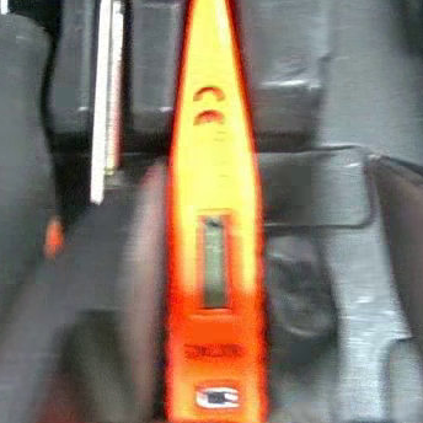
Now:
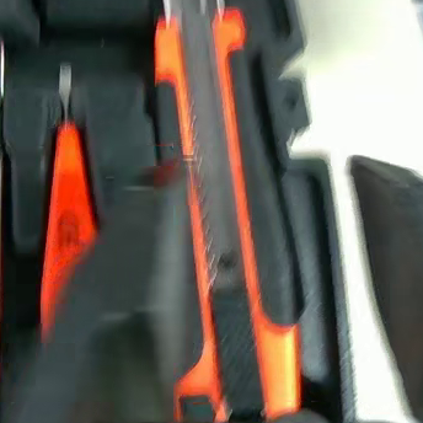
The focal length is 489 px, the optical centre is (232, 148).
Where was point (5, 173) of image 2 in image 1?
[125, 23]
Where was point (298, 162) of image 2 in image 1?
out of view
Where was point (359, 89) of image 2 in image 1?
out of view
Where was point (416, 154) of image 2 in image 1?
out of view
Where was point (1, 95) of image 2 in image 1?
out of view
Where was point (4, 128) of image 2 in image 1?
out of view
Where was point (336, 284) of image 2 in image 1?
out of view
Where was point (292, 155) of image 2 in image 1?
out of view
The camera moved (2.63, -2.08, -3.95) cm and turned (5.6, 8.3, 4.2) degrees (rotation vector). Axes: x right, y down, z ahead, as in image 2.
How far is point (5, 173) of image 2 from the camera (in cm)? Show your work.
In image 1: (125, 23)
Lens distortion: small
Corrected for the turn = (125, 23) rotated by (-5.6, -8.3, -4.2) degrees = (43, 79)
Disparity in y = 79 - 173 = -94 px
Pixels from centre = 79 - 148 = -69 px
Depth = (focal length × move down - pixels from centre × move ahead) / disparity = (489 × (-2.08) - (-69) × (-3.95)) / (-94) = (-1017.12 - 272.55) / (-94) = -1289.67 / (-94) = 13.7 cm
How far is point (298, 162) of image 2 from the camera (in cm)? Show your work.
In image 1: out of view, so can't triangulate
Depth by eye ≈ 15.3 cm
